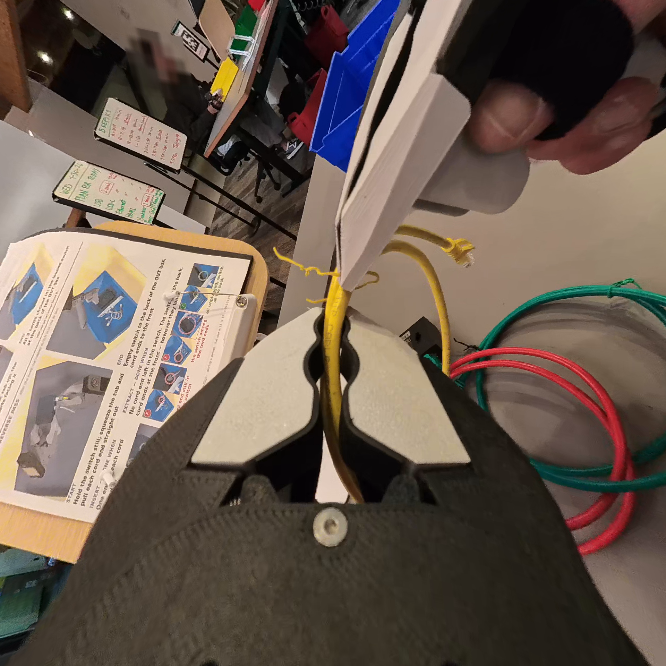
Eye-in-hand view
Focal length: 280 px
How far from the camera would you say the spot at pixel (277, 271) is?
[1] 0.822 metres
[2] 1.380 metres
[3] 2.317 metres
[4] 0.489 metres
3
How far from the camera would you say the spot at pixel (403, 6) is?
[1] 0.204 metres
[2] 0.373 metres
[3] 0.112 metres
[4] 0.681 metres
3
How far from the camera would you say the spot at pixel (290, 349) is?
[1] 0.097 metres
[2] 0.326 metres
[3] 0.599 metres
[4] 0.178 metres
1
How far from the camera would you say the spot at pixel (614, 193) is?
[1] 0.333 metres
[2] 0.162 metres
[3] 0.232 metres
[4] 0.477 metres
3
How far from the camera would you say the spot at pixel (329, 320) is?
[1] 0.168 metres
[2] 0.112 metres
2
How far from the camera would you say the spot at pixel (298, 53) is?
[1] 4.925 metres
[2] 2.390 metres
2
